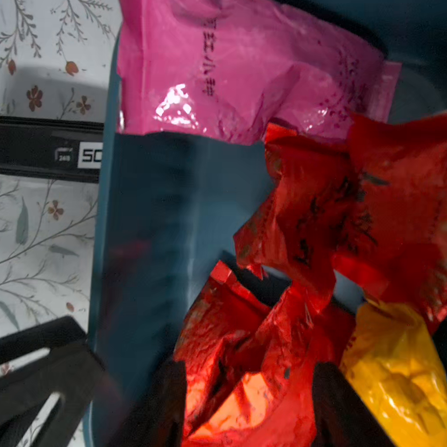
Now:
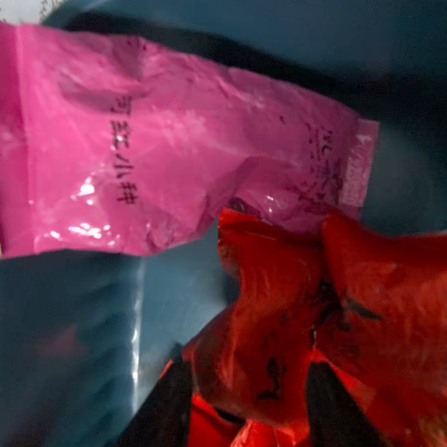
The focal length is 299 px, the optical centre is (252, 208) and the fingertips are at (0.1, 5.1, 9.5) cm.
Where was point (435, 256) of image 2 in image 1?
[430, 135]
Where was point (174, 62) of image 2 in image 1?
out of view
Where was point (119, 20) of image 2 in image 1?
out of view
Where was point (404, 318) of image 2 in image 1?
[405, 181]
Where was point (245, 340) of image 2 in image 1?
[284, 212]
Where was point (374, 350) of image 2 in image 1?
[382, 210]
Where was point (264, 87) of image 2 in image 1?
[307, 20]
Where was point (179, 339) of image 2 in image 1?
[225, 247]
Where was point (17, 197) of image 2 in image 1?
[136, 90]
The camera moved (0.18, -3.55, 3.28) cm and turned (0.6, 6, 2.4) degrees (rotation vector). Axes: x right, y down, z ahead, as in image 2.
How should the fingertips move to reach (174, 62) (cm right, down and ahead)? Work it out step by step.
Same point in image 1: out of view, so can't triangulate
Depth: about 7.7 cm
Right of the camera: about -2.0 cm
Down from the camera: about -3.5 cm
From the fingertips = (right, down, depth) - fingertips = (-2.0, -3.5, 7.7) - (0.1, 5.1, 9.5) = (-2.1, -8.6, -1.8) cm
Would closing now pinch that exact spot? no
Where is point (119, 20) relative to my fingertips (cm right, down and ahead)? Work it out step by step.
Same point in image 1: out of view, so can't triangulate
Depth: about 8.6 cm
Right of the camera: about -3.8 cm
Down from the camera: about -5.0 cm
From the fingertips = (right, down, depth) - fingertips = (-3.8, -5.0, 8.6) - (0.1, 5.1, 9.5) = (-3.9, -10.1, -0.9) cm
Would closing now pinch that exact spot? no
